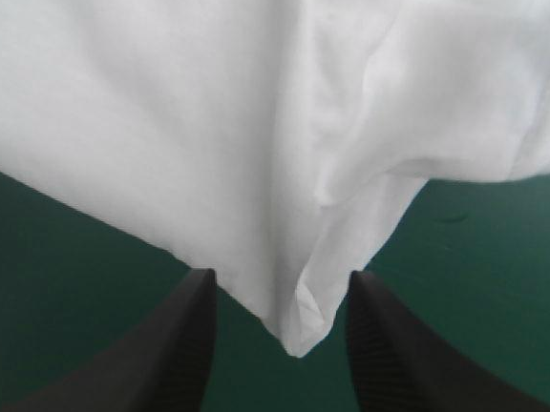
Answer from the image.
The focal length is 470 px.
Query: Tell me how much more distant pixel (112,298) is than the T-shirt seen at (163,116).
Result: 4.4 cm
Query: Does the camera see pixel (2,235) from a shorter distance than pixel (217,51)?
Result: No
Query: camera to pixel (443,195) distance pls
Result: 15.2 cm
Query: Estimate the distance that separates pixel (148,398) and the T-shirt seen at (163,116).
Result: 10.0 cm
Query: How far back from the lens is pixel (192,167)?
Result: 15.9 cm
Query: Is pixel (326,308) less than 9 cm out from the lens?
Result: No
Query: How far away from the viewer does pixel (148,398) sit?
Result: 6.8 cm
